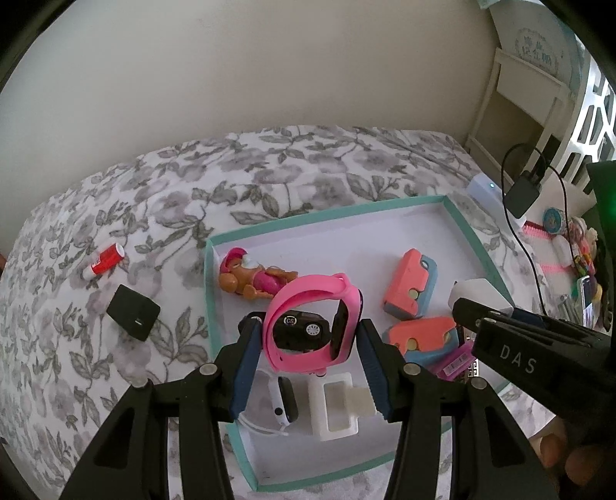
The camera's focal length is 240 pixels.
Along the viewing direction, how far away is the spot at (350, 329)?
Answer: 114 mm
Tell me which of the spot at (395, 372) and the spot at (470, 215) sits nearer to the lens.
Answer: the spot at (395, 372)
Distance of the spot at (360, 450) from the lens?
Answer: 145 mm
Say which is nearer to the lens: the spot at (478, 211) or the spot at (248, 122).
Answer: the spot at (478, 211)
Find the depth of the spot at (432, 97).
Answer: 379 mm
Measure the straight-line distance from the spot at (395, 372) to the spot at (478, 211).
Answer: 337 mm
